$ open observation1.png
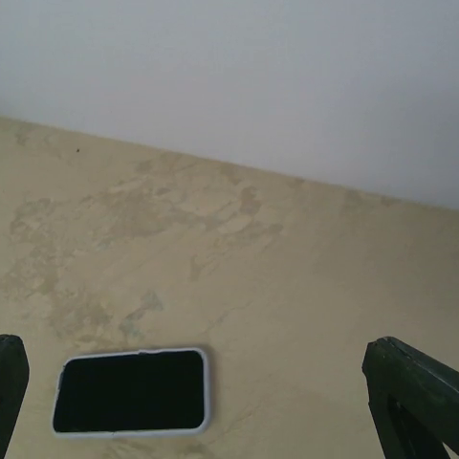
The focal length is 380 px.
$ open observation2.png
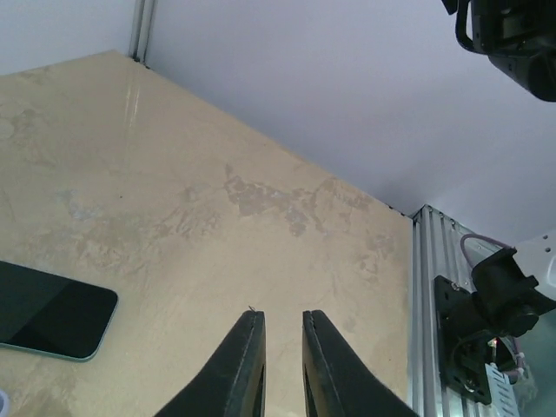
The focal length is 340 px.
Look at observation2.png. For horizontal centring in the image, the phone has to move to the right.
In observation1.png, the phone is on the left.
